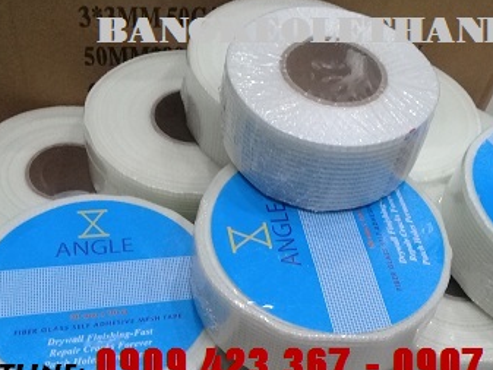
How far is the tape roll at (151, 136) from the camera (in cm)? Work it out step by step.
Edge pixels: (183, 51), (183, 217)
True span ≈ 11.4 cm
Span in pixels = 217 − 51 = 166 px
Focal length ≈ 650 px
Depth = focal length × true span / span in pixels = 650 × 11.4 / 166 = 44.6 cm
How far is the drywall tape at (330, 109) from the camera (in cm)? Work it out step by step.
Edge pixels: (220, 100), (438, 100)
True span ≈ 12.6 cm
Span in pixels = 438 − 220 = 218 px
Depth = focal length × true span / span in pixels = 650 × 12.6 / 218 = 37.6 cm
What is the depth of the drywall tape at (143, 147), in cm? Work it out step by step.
Edge pixels: (183, 50), (184, 217)
True span ≈ 11.5 cm
Span in pixels = √((184 − 183)² + (217 − 50)²) = 167 px
Depth = focal length × true span / span in pixels = 650 × 11.5 / 167 = 44.8 cm
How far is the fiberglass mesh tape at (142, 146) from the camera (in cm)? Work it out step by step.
Edge pixels: (182, 51), (182, 216)
True span ≈ 11.4 cm
Span in pixels = 216 − 51 = 165 px
Depth = focal length × true span / span in pixels = 650 × 11.4 / 165 = 44.9 cm
